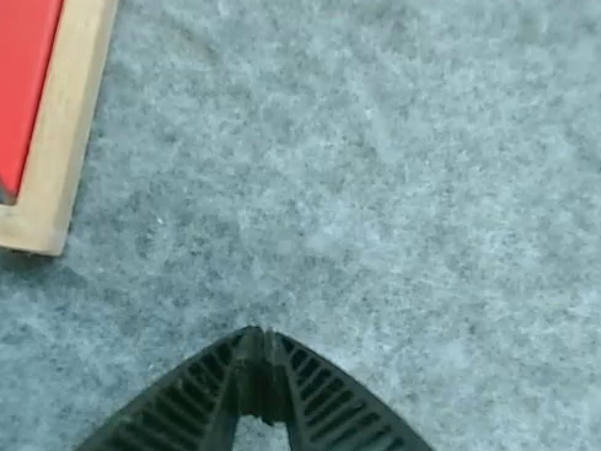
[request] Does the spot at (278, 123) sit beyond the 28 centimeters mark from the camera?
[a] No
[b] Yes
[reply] a
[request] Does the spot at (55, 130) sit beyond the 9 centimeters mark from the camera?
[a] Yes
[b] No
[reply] a
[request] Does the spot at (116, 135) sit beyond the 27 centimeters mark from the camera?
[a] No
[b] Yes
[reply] a
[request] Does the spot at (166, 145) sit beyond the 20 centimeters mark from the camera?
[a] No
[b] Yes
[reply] a
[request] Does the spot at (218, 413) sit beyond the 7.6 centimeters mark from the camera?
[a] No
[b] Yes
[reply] b
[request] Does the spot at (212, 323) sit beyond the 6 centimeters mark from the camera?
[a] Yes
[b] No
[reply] a
